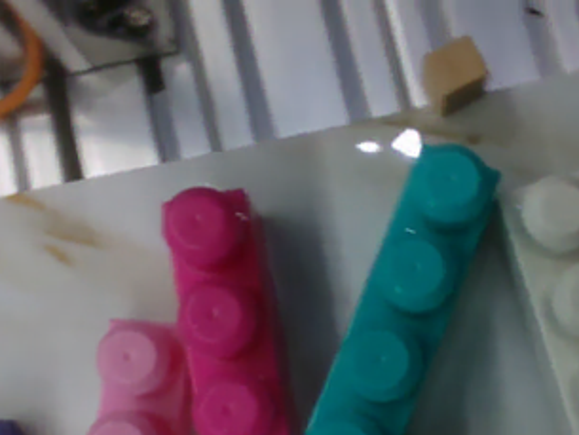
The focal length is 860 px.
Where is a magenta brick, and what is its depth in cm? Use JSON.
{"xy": [230, 331], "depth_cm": 28.1}
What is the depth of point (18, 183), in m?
0.352
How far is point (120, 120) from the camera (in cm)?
35.3
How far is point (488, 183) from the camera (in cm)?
28.9
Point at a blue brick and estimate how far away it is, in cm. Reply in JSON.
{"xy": [441, 217], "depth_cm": 28.5}
